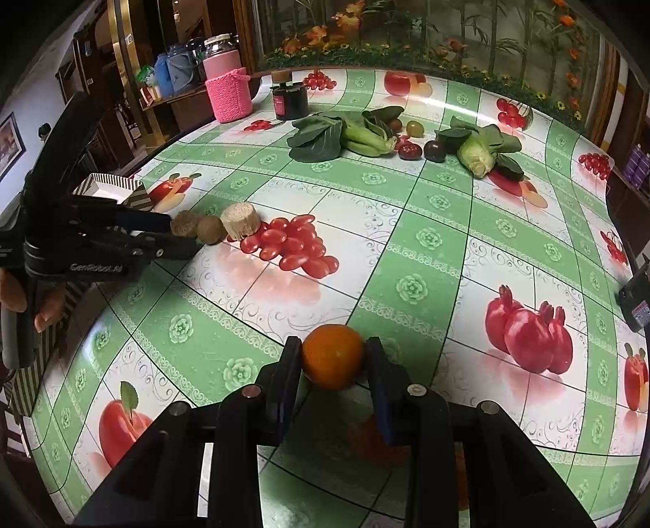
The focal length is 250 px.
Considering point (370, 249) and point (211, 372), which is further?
point (370, 249)

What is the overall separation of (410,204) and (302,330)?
0.142 meters

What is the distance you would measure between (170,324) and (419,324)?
0.548ft

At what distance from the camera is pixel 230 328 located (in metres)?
0.146

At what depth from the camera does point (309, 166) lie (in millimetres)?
247

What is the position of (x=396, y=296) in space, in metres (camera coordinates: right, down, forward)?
(0.041, 0.010, 0.154)

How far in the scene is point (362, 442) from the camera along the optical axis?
10.7 cm

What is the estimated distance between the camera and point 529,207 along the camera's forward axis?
0.681 ft

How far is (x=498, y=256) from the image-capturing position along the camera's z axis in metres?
0.169

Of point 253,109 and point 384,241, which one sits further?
point 253,109

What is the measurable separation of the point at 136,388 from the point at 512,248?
1.014 ft

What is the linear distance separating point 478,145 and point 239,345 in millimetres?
303

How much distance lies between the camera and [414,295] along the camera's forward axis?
0.504 ft

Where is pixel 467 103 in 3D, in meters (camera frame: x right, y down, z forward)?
(0.233, -0.303, 0.303)

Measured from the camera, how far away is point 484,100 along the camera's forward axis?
0.282 metres

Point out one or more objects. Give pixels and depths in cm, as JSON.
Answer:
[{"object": "orange", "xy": [332, 355], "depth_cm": 10.5}]

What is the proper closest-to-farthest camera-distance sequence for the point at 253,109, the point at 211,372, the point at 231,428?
1. the point at 231,428
2. the point at 211,372
3. the point at 253,109

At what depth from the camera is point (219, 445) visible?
1.90 inches
